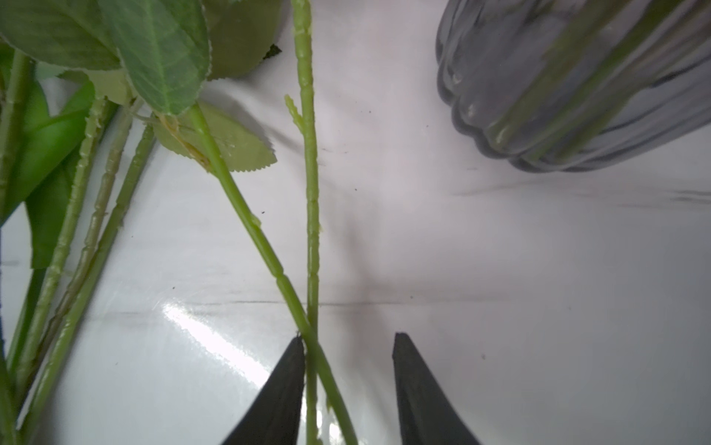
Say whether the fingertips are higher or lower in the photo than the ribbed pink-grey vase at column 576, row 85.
lower
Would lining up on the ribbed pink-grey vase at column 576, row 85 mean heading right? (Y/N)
Y
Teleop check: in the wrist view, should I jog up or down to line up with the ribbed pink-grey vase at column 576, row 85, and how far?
9 centimeters up
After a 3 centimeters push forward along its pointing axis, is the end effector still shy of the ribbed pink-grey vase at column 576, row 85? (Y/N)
N
